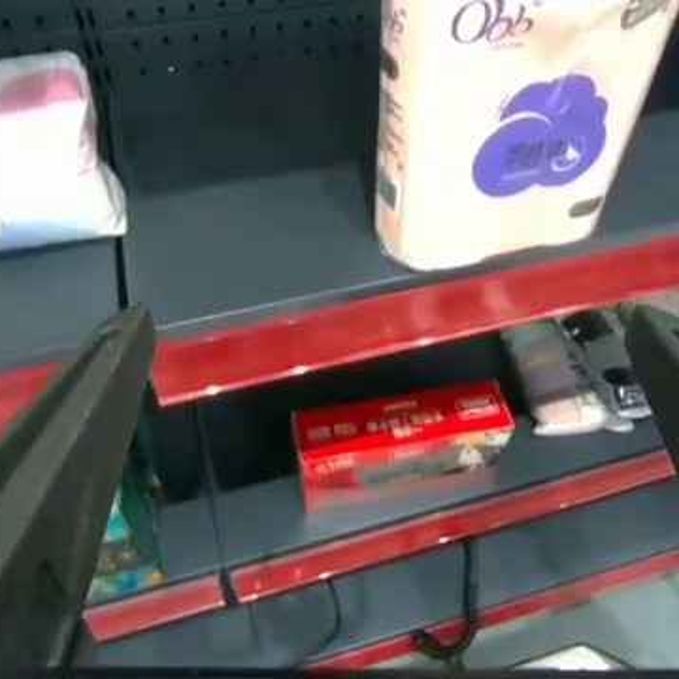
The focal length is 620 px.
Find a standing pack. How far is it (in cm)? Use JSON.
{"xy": [519, 123], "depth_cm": 33.7}
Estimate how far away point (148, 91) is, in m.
0.534
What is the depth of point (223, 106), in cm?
52.3
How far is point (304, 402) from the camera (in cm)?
80.2
